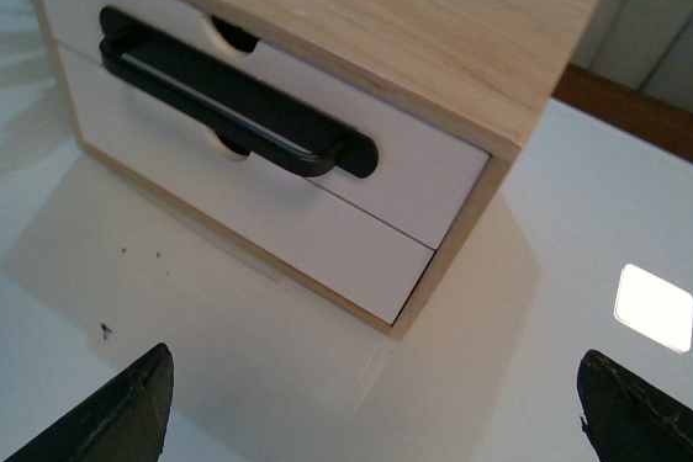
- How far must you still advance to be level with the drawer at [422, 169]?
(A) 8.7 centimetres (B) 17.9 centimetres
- (B) 17.9 centimetres
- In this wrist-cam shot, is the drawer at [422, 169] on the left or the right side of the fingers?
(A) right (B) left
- (A) right
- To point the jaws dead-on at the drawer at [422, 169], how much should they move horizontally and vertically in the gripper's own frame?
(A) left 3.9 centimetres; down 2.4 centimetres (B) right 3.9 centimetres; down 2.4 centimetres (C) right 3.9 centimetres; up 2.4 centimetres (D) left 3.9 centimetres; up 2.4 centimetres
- (B) right 3.9 centimetres; down 2.4 centimetres
